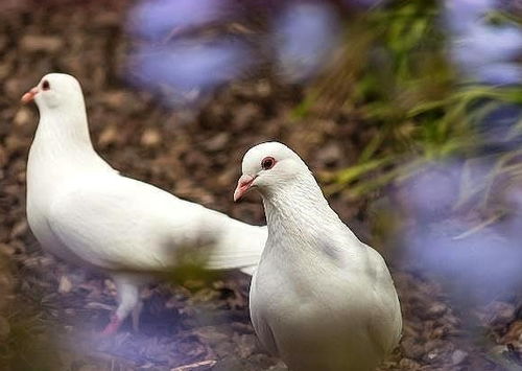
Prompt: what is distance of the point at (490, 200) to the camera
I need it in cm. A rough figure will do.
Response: approximately 167cm

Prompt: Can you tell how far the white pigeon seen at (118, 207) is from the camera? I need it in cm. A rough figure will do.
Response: approximately 164cm

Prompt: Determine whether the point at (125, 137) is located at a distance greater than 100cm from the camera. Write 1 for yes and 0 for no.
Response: 1

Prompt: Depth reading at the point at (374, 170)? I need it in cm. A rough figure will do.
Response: approximately 178cm

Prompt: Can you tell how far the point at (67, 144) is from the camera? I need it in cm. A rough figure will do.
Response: approximately 172cm

